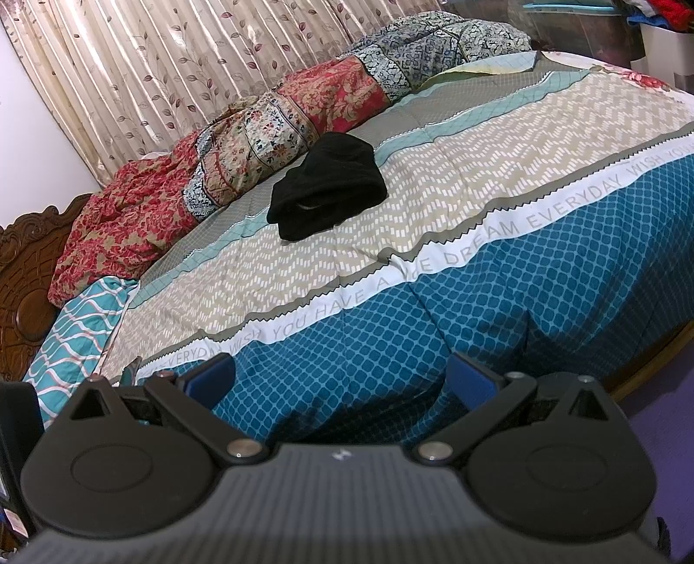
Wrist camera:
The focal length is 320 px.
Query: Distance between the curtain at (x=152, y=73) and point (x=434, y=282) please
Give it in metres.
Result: Approx. 1.642 m
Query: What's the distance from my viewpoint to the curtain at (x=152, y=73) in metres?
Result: Approx. 1.142 m
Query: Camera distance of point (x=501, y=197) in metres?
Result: Approx. 0.344 m
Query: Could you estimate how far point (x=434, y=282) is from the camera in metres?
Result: Approx. 0.322 m
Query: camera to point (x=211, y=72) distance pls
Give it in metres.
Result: Approx. 1.208 m
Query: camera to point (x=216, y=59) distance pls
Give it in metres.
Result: Approx. 1.177 m
